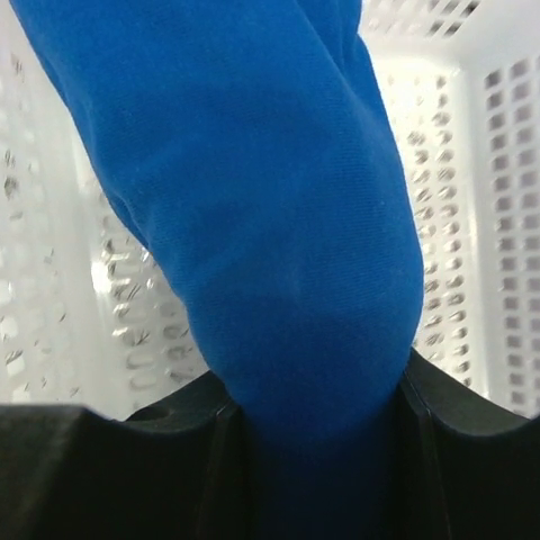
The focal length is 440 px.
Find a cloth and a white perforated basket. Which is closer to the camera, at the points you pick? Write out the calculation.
Cloth: pixel (232, 123), depth: about 7.9 cm
White perforated basket: pixel (539, 111), depth: about 20.5 cm
Comparison: 7.9 < 20.5
Closer to the camera: cloth
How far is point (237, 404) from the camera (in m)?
0.08
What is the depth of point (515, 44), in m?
0.20
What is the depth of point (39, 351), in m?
0.15
